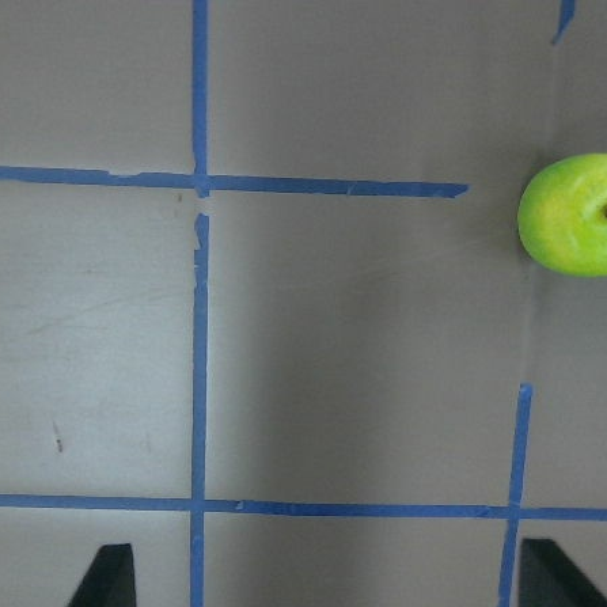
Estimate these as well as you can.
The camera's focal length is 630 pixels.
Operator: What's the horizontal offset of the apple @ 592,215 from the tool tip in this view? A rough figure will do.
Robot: Right by 0.18 meters
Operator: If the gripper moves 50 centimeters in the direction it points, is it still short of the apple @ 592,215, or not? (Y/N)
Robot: N
